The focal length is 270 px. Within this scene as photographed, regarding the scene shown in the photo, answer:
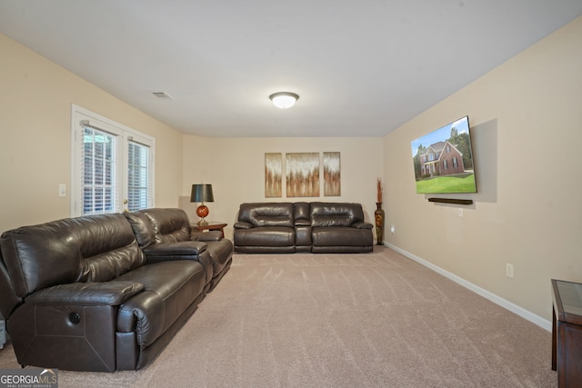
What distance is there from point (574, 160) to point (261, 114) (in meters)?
3.61

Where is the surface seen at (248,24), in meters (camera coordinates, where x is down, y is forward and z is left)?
(-1.26, 1.99, 0.31)

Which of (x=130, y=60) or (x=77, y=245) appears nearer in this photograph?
(x=77, y=245)

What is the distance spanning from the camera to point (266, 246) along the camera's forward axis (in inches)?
199

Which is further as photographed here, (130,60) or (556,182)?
(130,60)

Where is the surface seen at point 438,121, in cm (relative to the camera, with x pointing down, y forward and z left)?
(-102, 377, -207)

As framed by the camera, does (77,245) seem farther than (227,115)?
No

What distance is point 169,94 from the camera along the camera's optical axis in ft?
11.2

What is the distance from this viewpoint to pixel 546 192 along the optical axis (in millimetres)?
2215

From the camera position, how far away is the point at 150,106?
389 cm

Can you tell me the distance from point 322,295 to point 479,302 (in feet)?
5.30

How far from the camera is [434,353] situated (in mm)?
1883

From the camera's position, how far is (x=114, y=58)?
250 centimetres

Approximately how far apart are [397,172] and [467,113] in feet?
7.06

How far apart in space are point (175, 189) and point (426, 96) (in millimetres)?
4654

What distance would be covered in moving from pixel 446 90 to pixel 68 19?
3.77 meters

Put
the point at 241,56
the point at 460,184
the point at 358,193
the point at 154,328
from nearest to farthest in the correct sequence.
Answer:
the point at 154,328
the point at 241,56
the point at 460,184
the point at 358,193

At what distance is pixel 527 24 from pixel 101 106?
13.9ft

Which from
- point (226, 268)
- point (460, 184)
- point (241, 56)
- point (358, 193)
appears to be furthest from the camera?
point (358, 193)

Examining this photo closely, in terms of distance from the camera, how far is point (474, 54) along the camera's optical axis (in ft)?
8.04

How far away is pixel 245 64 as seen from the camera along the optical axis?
2623 mm

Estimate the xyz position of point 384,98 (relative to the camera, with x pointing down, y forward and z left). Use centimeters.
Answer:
(-127, 357, -124)

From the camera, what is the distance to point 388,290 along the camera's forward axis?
3.14m
